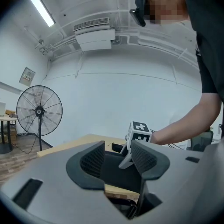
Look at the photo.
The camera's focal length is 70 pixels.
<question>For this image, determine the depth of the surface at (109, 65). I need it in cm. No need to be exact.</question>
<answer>Approximately 152 cm.</answer>
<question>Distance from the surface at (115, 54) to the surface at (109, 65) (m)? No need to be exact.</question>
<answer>Straight line: 0.49 m.</answer>
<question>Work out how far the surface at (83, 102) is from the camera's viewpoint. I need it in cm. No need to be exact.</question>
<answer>Around 149 cm.</answer>
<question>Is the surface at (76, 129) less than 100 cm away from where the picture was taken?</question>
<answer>no</answer>
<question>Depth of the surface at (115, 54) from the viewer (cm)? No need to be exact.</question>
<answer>Roughly 155 cm.</answer>
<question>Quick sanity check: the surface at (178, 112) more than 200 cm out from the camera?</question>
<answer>no</answer>
